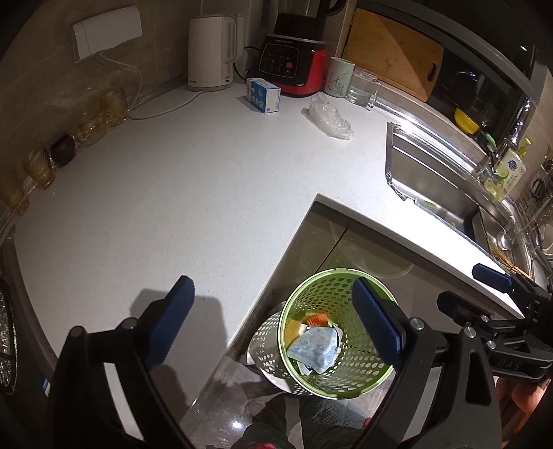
the green perforated bin at column 349, row 383 z distance from camera: 33.4 centimeters.
farther object (the white kettle at column 211, row 55 | the cup at column 340, row 76): The cup.
the orange scrap at column 316, row 319 depth from viewpoint: 57.3 centimeters.
the spot at pixel column 223, row 264 observed depth: 23.2 centimeters.
the red blender at column 293, row 65 camera range: 47.3 centimeters.
camera-to-white bin at column 266, row 349 distance: 53.9 centimeters.
camera-to-spot at pixel column 263, row 154 distance: 35.5 centimeters.
the yellow sponge at column 293, row 326 camera range: 55.1 centimeters.
